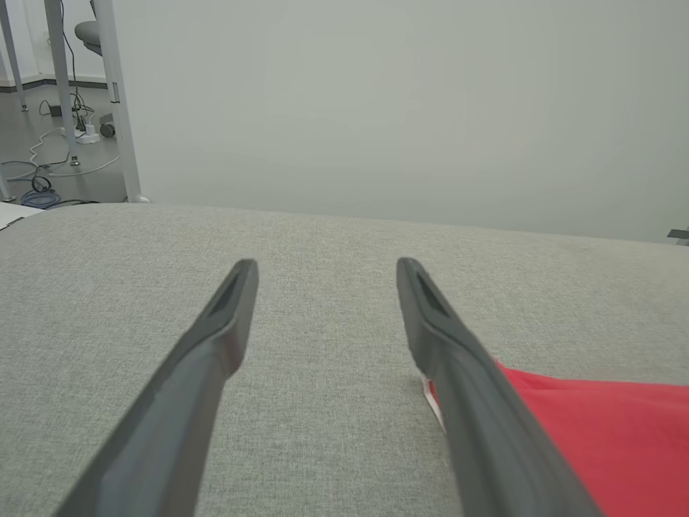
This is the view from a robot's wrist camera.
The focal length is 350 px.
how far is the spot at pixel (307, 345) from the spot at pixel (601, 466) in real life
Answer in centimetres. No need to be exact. Around 18 cm.
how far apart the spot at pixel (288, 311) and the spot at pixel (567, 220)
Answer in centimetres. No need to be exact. Around 71 cm.
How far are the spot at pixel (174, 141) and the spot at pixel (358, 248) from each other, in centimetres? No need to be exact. Around 45 cm.
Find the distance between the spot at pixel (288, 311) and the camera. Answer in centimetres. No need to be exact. Around 28 cm.
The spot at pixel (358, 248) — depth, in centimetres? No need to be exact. Around 38 cm.
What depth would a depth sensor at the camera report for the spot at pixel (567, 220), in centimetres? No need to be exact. Around 77 cm.
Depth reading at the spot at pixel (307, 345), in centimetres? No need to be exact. Around 26 cm.
